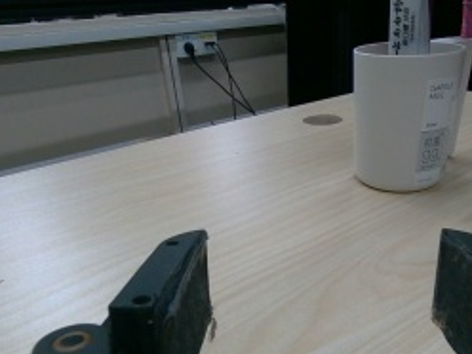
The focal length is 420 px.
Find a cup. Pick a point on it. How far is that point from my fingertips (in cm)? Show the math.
Where the fingertips would meet: pixel (324, 255), depth: about 11.4 cm
Cup: pixel (408, 86), depth: about 26.5 cm
Ahead = object depth - fingertip depth = 26.5 - 11.4 = 15.1 cm
Right of the fingertips: about 6.7 cm
Down from the fingertips: about -9.9 cm
Total distance = sqrt(ahead^2 + right^2 + down^2) = sqrt(15.1^2 + 6.7^2 + (-9.9)^2) = 19.3 cm
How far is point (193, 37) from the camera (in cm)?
151.2
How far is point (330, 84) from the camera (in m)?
1.415
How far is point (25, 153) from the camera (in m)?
1.329
